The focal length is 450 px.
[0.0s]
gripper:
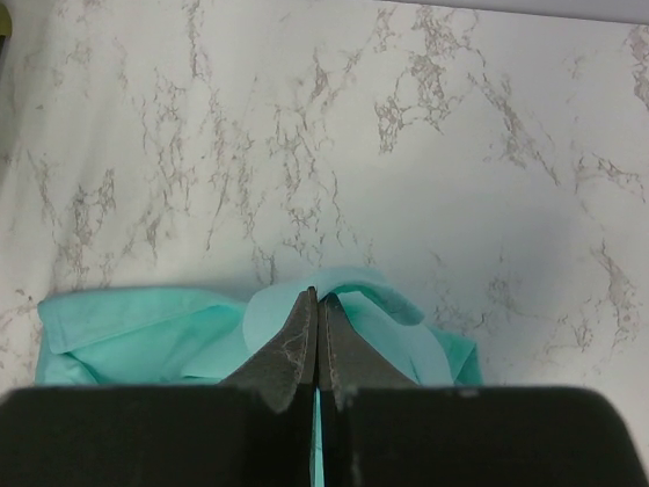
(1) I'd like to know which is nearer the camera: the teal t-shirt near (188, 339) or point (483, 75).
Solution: point (483, 75)
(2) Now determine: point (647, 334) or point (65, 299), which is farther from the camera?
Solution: point (65, 299)
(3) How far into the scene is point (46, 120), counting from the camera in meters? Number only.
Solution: 0.553
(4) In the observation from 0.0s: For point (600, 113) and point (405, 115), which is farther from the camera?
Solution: point (405, 115)
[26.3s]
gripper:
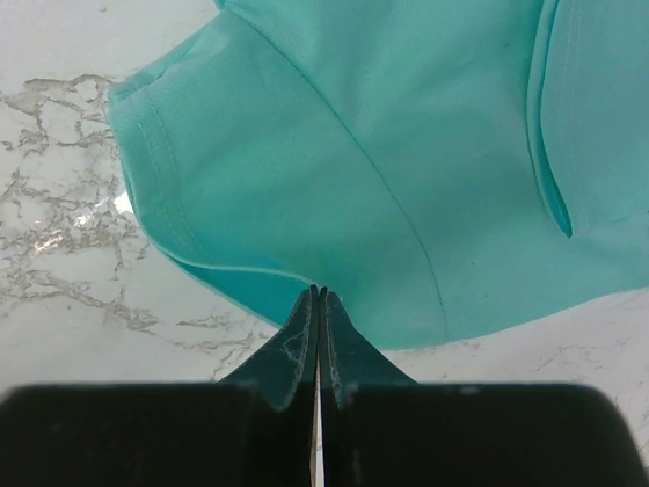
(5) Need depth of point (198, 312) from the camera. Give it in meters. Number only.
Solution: 0.218
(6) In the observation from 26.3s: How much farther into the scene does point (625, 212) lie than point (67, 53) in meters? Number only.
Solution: 0.055
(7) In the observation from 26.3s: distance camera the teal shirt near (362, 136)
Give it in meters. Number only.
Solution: 0.190
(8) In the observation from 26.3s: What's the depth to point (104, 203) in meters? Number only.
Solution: 0.192
